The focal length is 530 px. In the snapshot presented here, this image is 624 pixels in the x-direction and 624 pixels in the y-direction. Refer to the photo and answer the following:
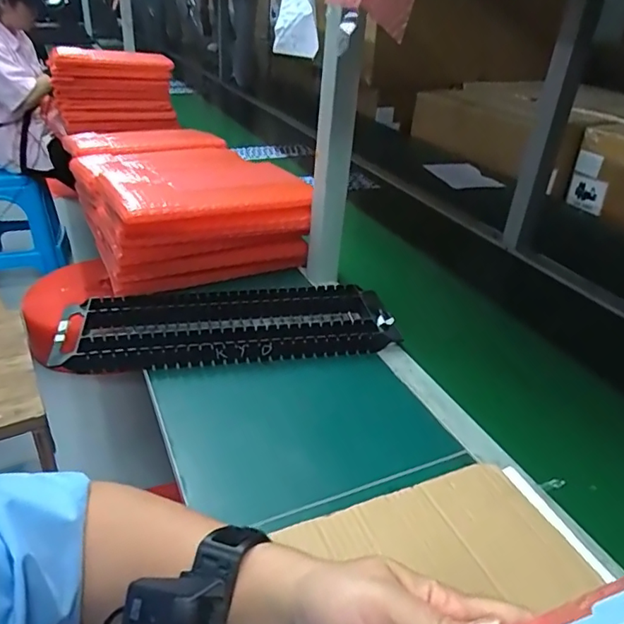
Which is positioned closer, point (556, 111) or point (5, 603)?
point (5, 603)

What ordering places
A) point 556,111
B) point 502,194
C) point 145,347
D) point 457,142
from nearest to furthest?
1. point 145,347
2. point 556,111
3. point 502,194
4. point 457,142

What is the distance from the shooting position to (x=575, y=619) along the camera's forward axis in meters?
0.23

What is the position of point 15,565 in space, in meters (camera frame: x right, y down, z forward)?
(-0.168, 0.144, 0.298)

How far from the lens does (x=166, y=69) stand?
62.98 inches

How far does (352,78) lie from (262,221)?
255mm

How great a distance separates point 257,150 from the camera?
1.57m

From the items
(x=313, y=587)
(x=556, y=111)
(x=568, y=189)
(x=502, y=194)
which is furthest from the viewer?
(x=568, y=189)

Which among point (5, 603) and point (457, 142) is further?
point (457, 142)

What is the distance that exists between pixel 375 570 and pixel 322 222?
0.66 metres

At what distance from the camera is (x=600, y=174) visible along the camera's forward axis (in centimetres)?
151.3

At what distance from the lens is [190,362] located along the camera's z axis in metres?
0.68

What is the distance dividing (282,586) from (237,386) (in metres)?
0.39

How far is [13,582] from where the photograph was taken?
29.5 cm

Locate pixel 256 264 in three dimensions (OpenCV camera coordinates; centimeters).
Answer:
(-9.4, -8.1, 88.7)

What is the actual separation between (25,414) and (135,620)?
0.81 m

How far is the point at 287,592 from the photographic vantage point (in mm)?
290

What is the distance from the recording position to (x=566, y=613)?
0.767ft

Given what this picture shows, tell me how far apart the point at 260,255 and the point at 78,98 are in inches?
41.54

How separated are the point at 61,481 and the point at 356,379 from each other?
392 millimetres

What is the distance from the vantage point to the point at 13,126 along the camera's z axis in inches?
80.03

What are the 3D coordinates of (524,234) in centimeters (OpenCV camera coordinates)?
(41.7, -15.4, 104.6)

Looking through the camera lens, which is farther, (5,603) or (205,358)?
(205,358)
